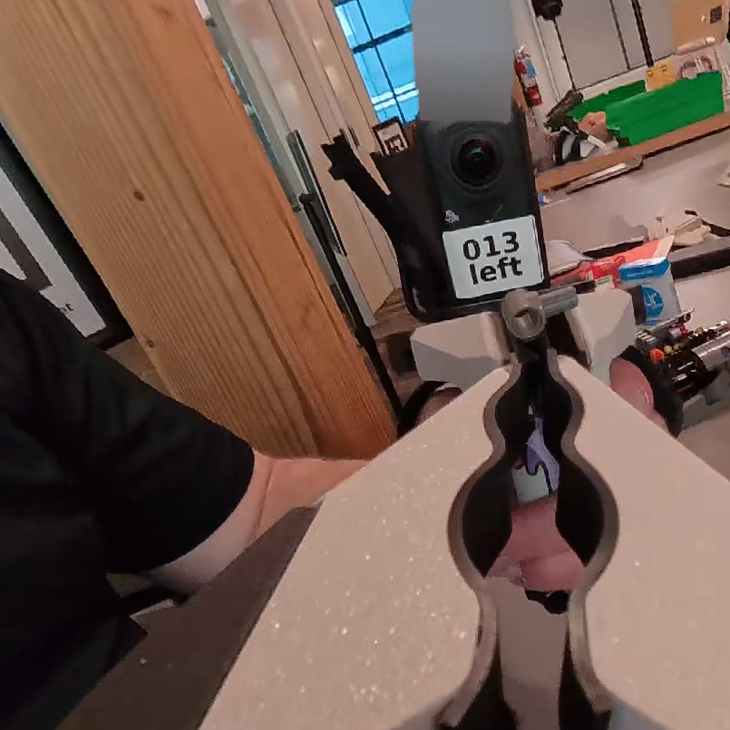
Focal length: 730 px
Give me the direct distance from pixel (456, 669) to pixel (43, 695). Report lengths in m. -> 0.35 metres
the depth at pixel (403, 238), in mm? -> 2486 millimetres
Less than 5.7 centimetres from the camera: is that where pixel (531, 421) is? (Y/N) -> N
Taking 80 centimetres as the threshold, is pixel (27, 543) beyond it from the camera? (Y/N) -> N
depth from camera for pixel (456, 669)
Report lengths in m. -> 0.07 metres
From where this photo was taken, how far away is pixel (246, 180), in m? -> 0.90 metres
